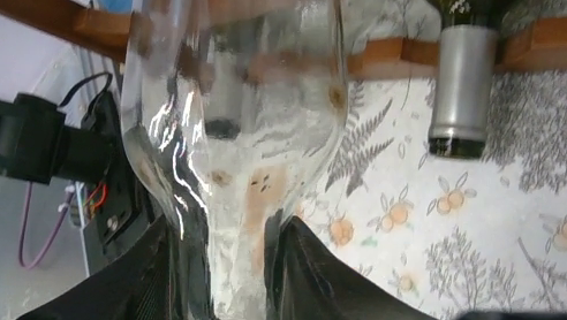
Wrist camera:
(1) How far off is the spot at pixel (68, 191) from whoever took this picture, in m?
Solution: I'd estimate 0.637 metres.
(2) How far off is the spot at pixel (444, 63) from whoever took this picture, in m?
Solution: I'd estimate 0.277 metres.
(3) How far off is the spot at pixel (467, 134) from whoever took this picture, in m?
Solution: I'd estimate 0.267 metres.
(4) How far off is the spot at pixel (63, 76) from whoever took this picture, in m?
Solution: I'd estimate 0.744 metres.
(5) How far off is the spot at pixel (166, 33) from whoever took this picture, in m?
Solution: I'd estimate 0.116 metres.
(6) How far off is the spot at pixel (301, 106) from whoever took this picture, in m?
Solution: I'd estimate 0.120 metres.
